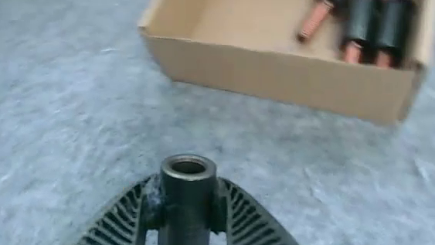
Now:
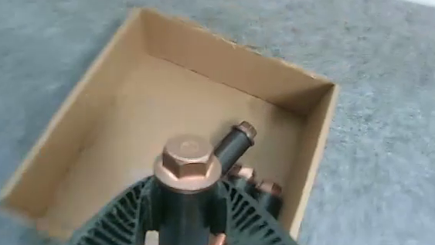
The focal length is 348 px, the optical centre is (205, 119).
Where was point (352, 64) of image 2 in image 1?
out of view
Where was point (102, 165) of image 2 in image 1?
[219, 28]
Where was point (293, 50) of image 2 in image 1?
out of view
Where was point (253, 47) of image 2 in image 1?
out of view
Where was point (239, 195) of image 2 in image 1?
on the gripper
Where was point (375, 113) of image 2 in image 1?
out of view
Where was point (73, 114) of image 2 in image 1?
out of view
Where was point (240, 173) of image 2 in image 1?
out of view
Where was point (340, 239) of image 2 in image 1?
out of view
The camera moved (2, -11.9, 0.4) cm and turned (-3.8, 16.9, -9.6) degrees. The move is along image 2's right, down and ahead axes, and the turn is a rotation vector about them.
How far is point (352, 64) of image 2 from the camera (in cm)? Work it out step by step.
In image 1: out of view, so can't triangulate
Depth ≈ 30.3 cm
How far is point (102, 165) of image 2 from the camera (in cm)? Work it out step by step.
In image 1: (219, 28)
Lens distortion: small
Corrected for the turn = (219, 28) rotated by (3.8, -16.9, 9.6) degrees = (132, -5)
Disparity in y = -5 - 165 = -170 px
Pixels from centre = -5 - 119 = -124 px
Depth = (focal length × move down - pixels from centre × move ahead) / disparity = (348 × (-11.9) - (-124) × 0.4) / (-170) = (-4141.2 - (-49.6)) / (-170) = -4091.6 / (-170) = 24.1 cm
